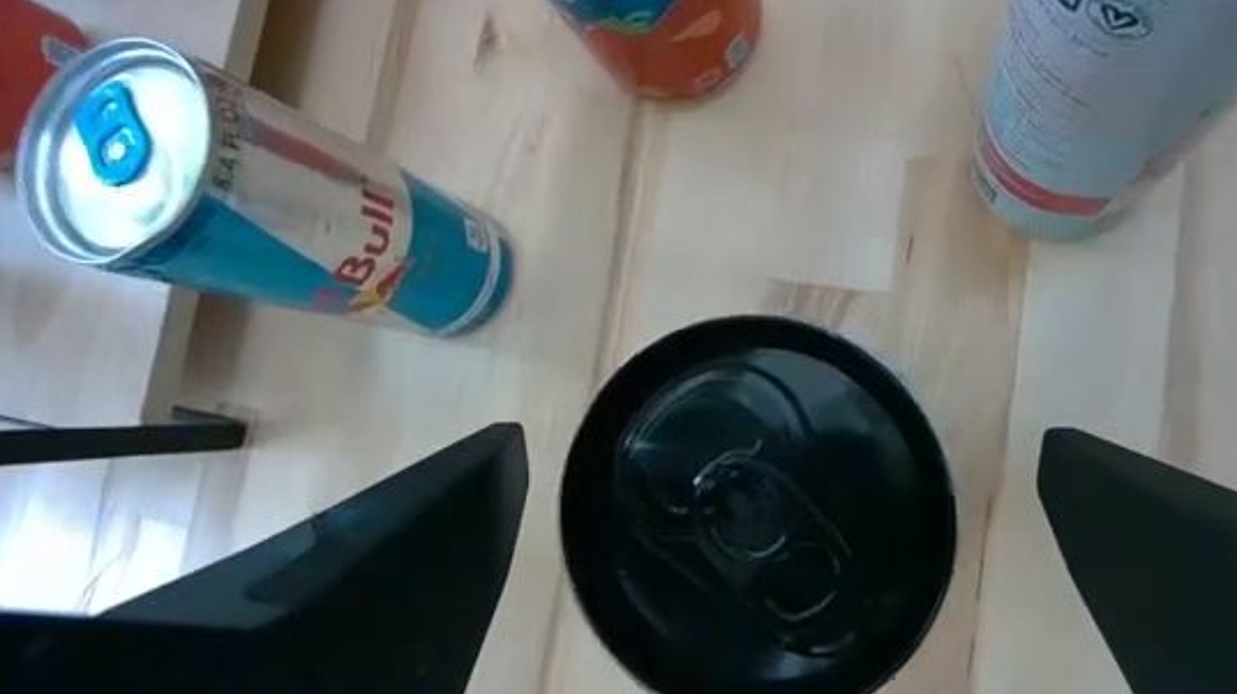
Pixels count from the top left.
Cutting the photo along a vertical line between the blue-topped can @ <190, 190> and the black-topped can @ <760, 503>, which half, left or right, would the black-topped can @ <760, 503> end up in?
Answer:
Right.
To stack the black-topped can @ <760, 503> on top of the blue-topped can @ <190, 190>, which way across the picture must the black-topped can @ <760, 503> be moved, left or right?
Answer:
Left.
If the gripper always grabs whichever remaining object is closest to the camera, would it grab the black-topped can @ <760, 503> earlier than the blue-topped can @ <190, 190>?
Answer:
Yes.
